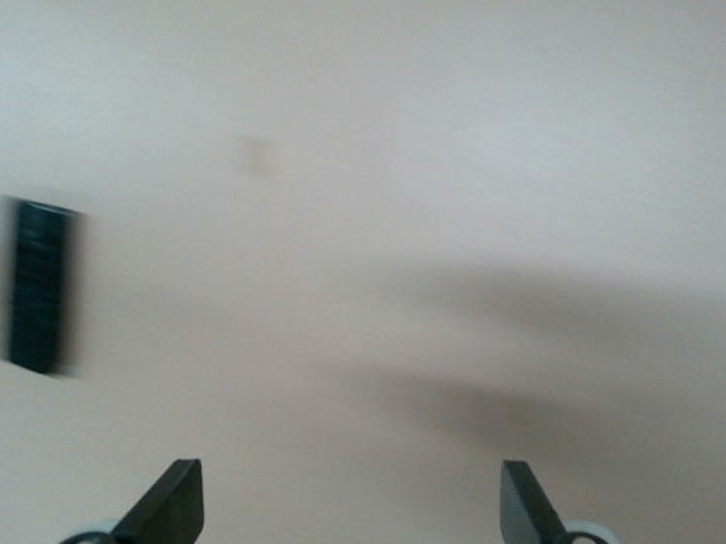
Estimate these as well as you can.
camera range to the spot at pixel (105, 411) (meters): 0.47
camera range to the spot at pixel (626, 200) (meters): 0.31
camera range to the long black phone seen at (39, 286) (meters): 0.48
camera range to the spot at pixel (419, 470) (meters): 0.38
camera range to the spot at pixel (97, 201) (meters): 0.45
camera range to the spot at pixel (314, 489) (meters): 0.41
